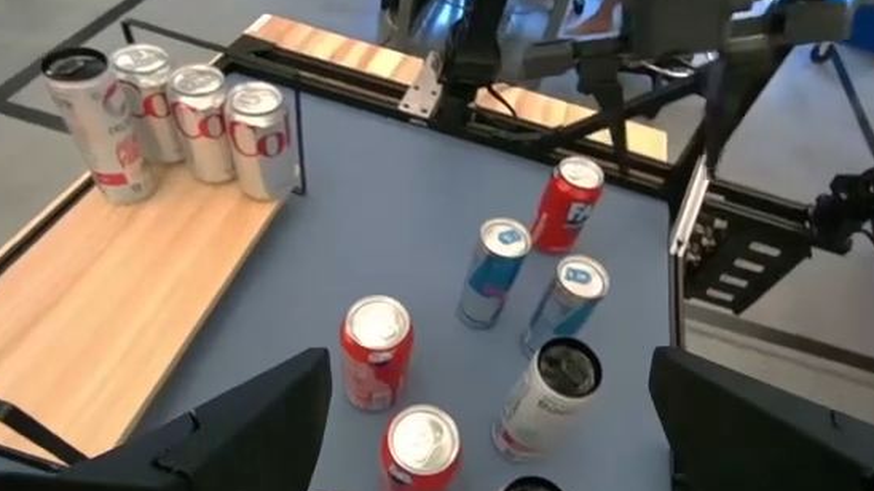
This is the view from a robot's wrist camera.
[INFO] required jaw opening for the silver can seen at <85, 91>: 5.7 cm.
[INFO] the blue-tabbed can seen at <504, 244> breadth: 4.6 cm.
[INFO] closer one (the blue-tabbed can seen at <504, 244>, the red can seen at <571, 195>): The blue-tabbed can.
